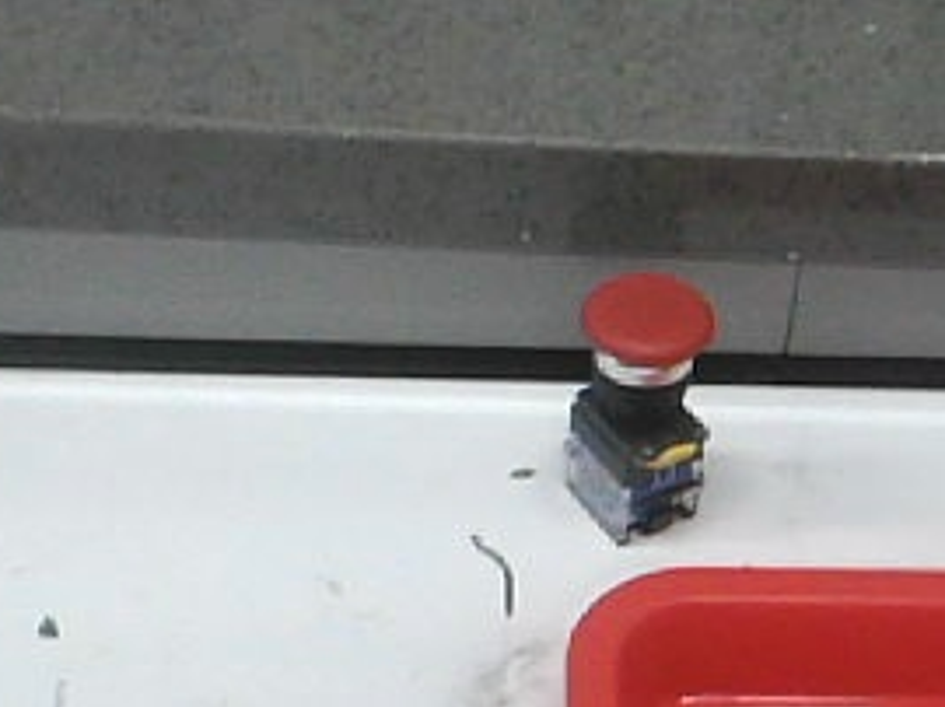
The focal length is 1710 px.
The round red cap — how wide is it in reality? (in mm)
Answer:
38 millimeters.
